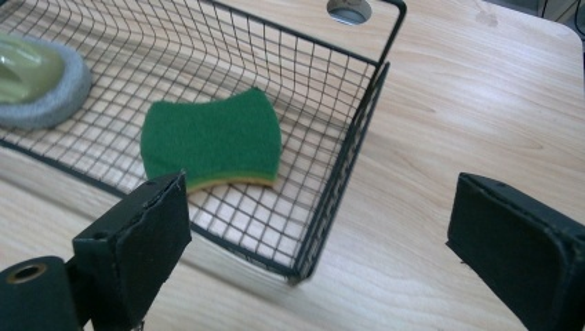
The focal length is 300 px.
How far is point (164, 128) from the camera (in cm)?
21.7
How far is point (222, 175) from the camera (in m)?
0.209
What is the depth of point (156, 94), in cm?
26.2
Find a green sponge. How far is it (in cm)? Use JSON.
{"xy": [213, 139], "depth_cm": 21.5}
